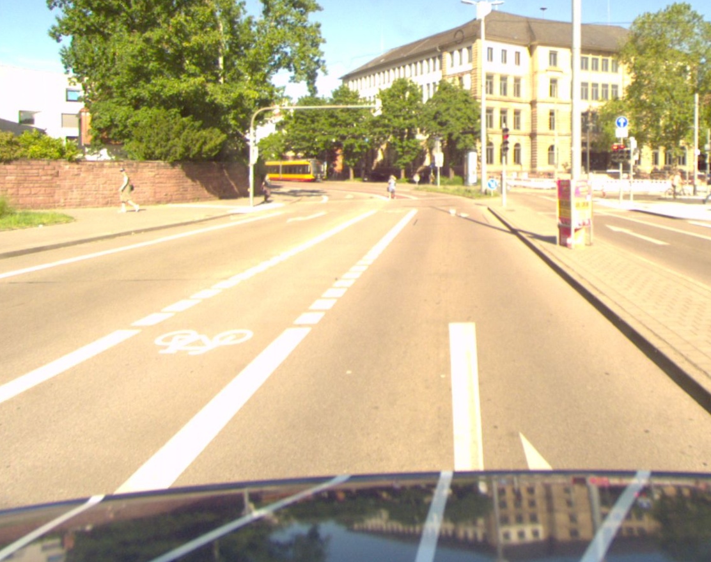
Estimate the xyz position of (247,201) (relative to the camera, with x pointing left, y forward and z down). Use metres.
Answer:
(6.13, 35.79, -4.81)

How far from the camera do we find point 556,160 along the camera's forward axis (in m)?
63.5

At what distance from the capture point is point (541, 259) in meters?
9.96

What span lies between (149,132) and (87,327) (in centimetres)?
2605

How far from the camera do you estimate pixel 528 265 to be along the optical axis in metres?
10.1

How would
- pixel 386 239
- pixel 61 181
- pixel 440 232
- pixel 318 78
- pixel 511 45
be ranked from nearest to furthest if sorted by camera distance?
pixel 386 239
pixel 440 232
pixel 61 181
pixel 318 78
pixel 511 45

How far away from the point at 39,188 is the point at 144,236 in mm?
11832

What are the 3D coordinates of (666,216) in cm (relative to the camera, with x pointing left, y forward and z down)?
(-1155, 1991, -225)

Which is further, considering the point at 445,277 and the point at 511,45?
the point at 511,45

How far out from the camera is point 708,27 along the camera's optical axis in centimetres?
5444

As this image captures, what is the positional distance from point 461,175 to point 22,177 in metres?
49.6

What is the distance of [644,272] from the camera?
8.26m

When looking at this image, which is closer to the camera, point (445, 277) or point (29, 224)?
point (445, 277)

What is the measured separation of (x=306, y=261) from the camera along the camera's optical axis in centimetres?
1213

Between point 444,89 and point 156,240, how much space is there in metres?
56.1

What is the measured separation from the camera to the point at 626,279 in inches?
309

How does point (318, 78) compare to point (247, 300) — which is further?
point (318, 78)

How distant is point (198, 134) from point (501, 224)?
19.8 meters

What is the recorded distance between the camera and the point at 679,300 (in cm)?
650

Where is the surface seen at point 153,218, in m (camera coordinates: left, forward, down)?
(7.45, 23.66, -2.51)

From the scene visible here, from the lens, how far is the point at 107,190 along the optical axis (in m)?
29.6

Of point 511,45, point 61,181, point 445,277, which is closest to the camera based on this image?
point 445,277

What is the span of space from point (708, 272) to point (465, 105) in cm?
6063
